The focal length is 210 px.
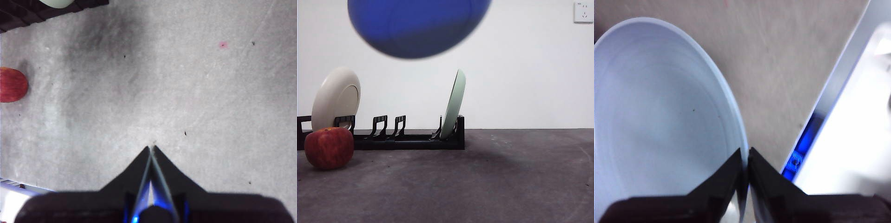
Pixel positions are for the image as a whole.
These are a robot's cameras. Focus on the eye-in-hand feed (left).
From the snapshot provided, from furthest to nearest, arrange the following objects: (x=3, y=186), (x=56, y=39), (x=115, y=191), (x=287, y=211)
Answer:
1. (x=3, y=186)
2. (x=56, y=39)
3. (x=115, y=191)
4. (x=287, y=211)

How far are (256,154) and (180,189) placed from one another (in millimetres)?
226

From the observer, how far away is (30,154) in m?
0.460

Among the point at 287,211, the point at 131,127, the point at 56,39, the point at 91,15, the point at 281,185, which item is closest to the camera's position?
the point at 287,211

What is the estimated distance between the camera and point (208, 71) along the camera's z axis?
0.971 feet

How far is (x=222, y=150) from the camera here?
0.287 meters

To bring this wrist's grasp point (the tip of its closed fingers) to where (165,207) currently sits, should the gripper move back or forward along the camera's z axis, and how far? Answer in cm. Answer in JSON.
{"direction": "back", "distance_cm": 5.0}

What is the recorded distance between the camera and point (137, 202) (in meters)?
0.078

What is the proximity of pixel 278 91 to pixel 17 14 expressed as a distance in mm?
500

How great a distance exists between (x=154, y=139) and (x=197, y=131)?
0.070 m

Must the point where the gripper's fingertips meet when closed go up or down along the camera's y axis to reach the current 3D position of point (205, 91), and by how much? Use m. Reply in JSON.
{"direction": "up", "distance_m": 0.054}

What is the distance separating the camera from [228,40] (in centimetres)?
28.4

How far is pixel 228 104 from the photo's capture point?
28.4cm

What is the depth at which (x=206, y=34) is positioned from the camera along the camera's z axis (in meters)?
0.297

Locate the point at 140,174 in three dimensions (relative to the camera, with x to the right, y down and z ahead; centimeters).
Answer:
(-0.5, 2.8, 9.2)

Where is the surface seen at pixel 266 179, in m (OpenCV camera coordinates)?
(0.143, 0.086, 0.264)

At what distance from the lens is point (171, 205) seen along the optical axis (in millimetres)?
74

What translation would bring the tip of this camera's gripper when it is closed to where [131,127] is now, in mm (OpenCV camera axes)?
(-35, 3, 216)

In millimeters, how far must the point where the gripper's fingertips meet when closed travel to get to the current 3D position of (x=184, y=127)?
183

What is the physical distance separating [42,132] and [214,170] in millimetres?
354

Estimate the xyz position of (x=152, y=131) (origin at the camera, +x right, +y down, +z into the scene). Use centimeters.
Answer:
(0.0, 3.4, 33.3)

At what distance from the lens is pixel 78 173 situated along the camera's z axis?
39.9 centimetres

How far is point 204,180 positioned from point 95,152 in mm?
199

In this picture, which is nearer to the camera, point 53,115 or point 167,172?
point 167,172

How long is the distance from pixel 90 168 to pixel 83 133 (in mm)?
67

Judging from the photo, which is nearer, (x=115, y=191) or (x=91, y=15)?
(x=115, y=191)
